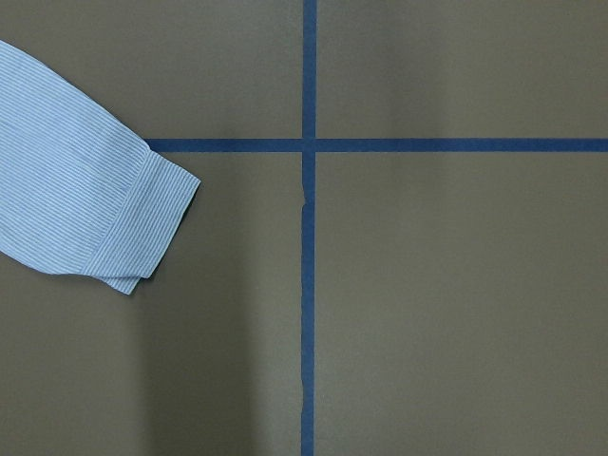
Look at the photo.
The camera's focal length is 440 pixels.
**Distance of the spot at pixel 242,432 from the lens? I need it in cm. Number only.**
34.0

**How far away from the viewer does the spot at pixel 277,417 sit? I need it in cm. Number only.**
33.9

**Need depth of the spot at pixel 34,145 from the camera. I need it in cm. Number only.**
33.2

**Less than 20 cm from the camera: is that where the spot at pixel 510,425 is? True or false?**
False.

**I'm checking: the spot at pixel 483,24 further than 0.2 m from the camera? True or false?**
True.

